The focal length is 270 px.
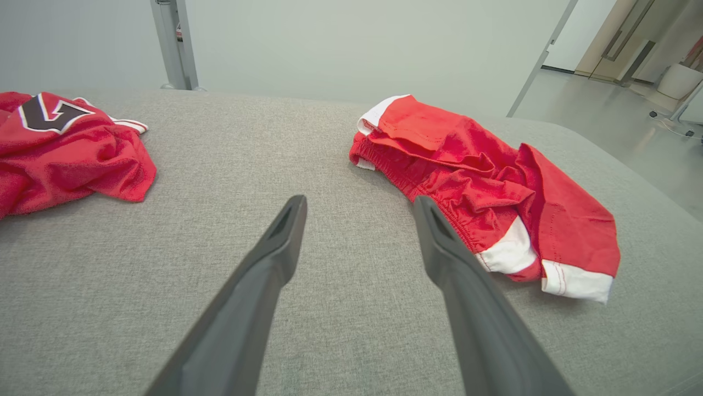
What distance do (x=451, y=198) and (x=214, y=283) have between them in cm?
19.4

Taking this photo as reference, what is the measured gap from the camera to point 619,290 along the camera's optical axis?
24.9cm

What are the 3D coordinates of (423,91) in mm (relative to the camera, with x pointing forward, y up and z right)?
(756, 279, 207)

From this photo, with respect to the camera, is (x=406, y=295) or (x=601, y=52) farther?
(x=601, y=52)

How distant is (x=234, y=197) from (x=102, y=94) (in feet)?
0.974

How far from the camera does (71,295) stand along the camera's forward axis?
16.0cm

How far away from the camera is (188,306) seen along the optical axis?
6.70 inches

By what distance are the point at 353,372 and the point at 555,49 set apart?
3.334m

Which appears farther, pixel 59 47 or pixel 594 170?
pixel 59 47

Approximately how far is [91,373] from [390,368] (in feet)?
0.578

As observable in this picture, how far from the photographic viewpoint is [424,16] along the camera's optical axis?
625 millimetres

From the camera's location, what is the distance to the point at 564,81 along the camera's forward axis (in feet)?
7.945

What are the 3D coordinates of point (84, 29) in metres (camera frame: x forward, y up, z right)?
(0.510, 0.327, -0.543)

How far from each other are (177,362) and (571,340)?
11.07 inches

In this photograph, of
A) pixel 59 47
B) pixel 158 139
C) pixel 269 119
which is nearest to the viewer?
pixel 158 139

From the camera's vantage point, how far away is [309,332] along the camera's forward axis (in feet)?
0.575

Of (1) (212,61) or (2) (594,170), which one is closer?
(2) (594,170)

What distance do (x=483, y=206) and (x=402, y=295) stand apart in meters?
0.098

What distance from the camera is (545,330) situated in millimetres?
209

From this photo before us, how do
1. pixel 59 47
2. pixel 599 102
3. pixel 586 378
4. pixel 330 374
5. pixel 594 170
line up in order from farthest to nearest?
pixel 599 102 > pixel 59 47 > pixel 594 170 > pixel 586 378 > pixel 330 374

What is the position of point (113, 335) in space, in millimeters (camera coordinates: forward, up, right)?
(153, -88, -142)

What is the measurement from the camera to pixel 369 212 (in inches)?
9.74

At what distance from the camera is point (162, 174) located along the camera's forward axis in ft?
0.782
